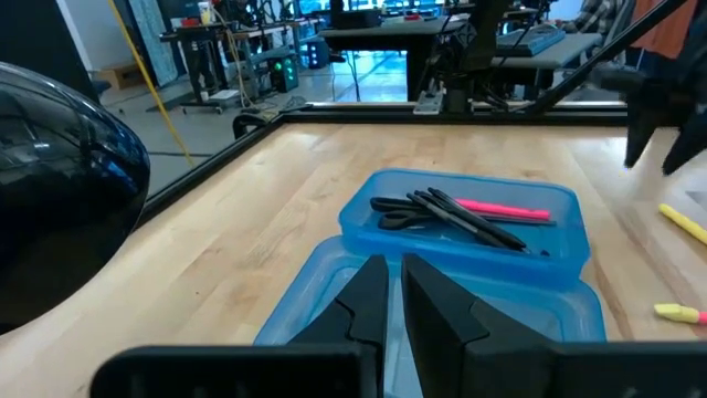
In the camera's view, which way, right or left, should the pink pen at pixel [477, 206] be pushed to move it away from the gripper?
A) left
B) right

B

If the image were flipped left-to-right, on which side of the yellow pen at pixel [681, 220] would the pink pen at pixel [477, 206] be, right or left?
A) left
B) right

B

After a horizontal flip of this photo, the gripper would be on which side of the yellow pen at pixel [681, 220]: right or left?
A) left
B) right

B

